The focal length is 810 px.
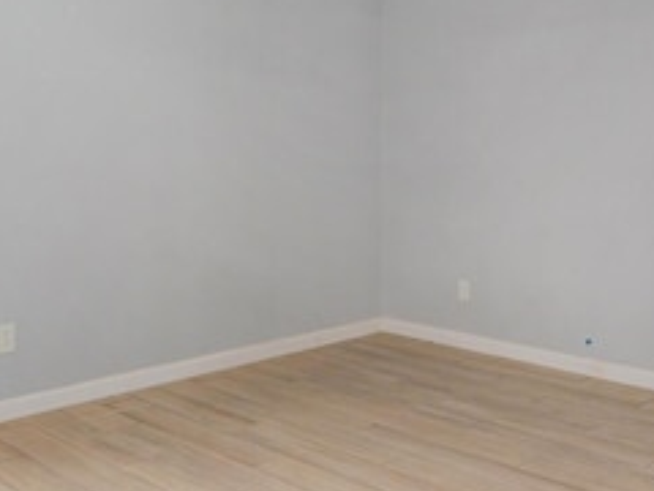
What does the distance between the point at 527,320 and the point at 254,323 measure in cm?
154

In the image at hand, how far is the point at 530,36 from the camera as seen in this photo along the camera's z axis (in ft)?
15.0

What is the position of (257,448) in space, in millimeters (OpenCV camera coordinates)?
(-294, 805, 3323)

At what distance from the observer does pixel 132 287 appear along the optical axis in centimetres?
393

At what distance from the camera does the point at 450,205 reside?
16.4 feet

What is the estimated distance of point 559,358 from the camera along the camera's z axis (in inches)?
182

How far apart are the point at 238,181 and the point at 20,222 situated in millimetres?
1287

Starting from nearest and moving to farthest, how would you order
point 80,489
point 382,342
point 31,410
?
point 80,489 < point 31,410 < point 382,342

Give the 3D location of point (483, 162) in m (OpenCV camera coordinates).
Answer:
(0.91, -0.51, 4.84)

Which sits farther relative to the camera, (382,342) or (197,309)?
(382,342)

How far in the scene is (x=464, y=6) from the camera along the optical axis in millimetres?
4825

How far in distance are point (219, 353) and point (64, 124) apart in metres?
1.52

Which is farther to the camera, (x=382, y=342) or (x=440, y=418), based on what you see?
(x=382, y=342)

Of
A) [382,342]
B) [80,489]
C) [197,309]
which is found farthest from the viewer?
[382,342]

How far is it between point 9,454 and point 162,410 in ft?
2.50

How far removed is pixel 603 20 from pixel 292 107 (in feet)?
5.70

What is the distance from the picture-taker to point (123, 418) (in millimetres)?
3593

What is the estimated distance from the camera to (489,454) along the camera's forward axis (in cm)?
337

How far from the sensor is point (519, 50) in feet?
15.2

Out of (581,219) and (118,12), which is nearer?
(118,12)

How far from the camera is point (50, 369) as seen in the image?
364cm

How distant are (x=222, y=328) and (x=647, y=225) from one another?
2268mm

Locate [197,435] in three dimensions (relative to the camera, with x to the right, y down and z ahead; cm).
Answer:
(-56, 78, 344)
